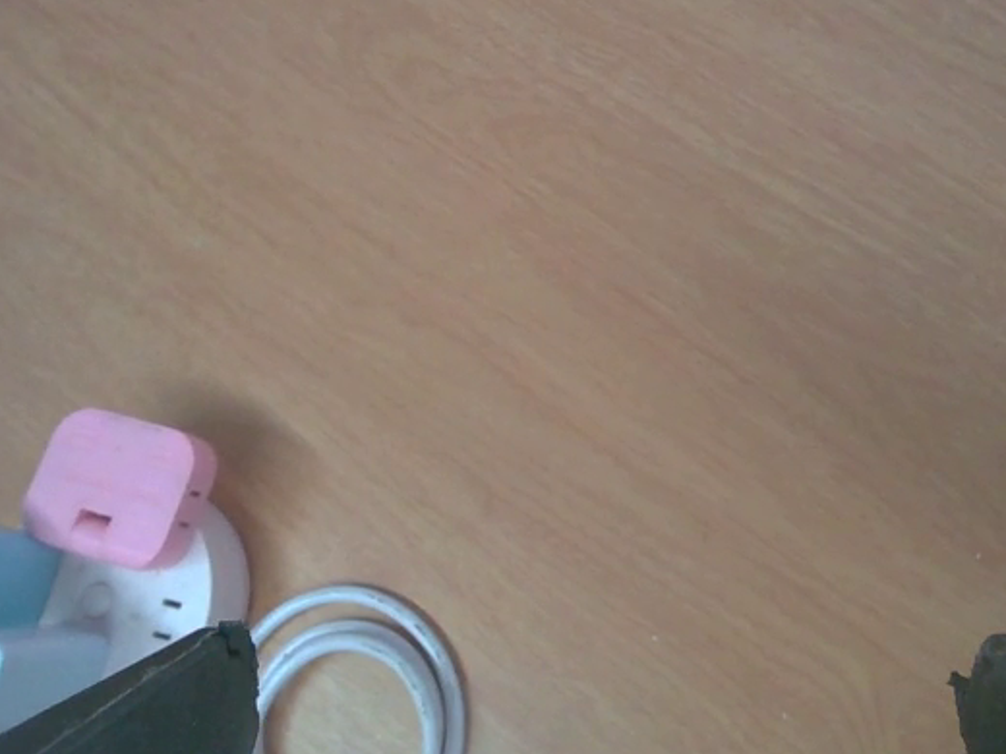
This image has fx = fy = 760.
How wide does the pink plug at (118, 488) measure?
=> About 2.7 in.
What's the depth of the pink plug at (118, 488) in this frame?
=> About 11.7 in.
